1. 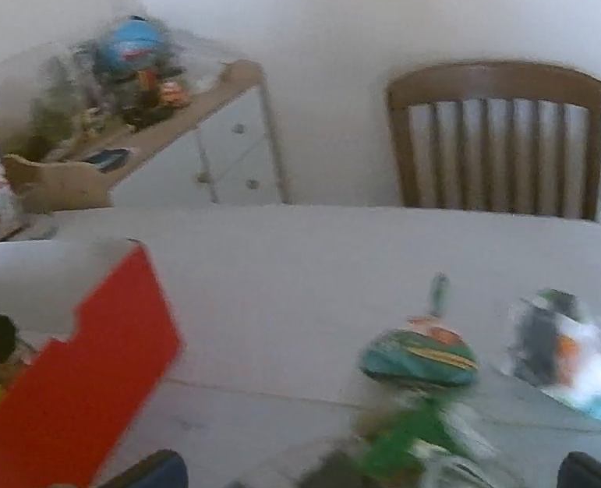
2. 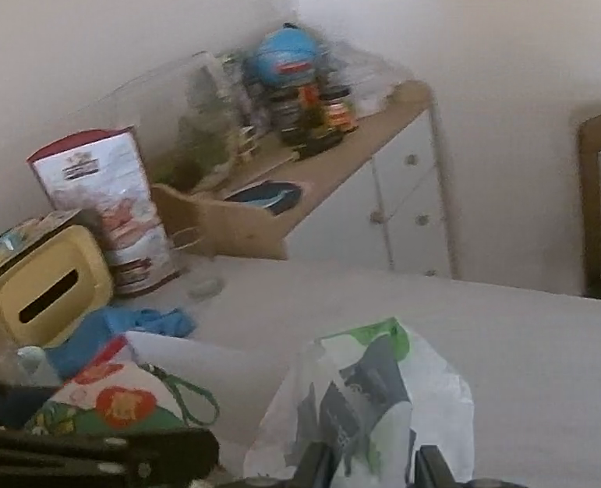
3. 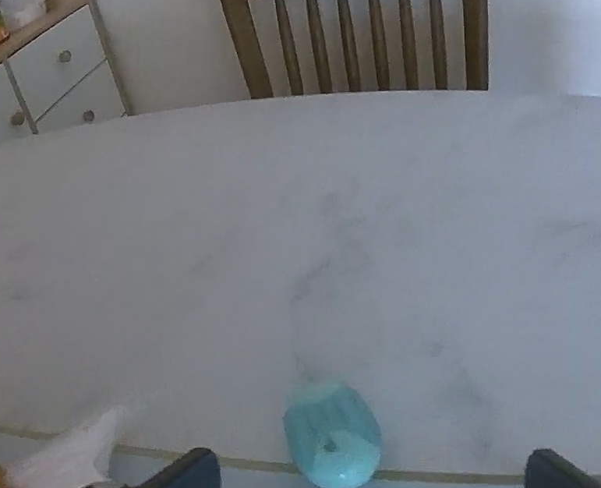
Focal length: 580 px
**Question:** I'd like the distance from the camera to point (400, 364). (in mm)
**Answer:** ~214 millimeters

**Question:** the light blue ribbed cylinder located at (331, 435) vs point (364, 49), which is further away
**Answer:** Point (364, 49)

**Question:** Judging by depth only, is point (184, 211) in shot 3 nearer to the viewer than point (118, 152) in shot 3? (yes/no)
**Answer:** Yes

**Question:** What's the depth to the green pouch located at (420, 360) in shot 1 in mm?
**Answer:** ~377 millimeters

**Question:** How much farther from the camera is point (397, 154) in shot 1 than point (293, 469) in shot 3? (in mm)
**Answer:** 987 millimeters

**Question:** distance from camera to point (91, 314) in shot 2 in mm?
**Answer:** ~656 millimeters

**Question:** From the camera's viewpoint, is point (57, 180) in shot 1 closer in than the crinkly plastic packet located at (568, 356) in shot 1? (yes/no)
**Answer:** No

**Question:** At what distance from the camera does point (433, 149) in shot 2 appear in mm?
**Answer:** ~1186 millimeters

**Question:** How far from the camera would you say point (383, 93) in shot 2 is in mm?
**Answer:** ~1126 millimeters

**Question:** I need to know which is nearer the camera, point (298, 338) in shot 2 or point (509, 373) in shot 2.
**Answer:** Point (509, 373) in shot 2

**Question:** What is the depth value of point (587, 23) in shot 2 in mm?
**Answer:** ~929 millimeters

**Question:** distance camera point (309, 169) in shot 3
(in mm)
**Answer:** ~338 millimeters

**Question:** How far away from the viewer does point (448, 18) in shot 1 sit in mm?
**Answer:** ~1106 millimeters

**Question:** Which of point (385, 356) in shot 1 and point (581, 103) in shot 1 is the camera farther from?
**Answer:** Point (581, 103) in shot 1

